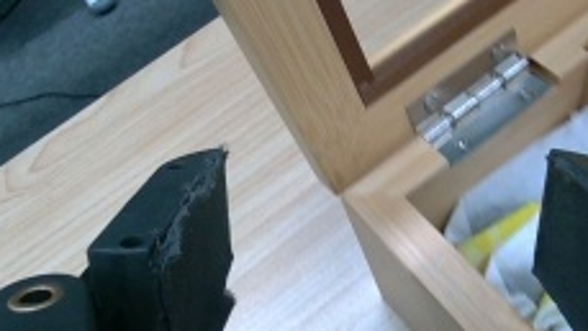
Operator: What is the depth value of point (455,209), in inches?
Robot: 6.2 inches, roughly.
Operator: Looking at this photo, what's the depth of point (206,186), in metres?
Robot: Around 0.100 metres.
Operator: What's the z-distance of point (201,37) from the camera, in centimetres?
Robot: Close to 31.5 centimetres.
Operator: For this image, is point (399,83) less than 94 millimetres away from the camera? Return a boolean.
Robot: False
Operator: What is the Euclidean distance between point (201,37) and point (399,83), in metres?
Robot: About 0.195 metres, straight-line.
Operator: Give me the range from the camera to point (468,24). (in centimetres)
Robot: I'd say 14.7 centimetres.
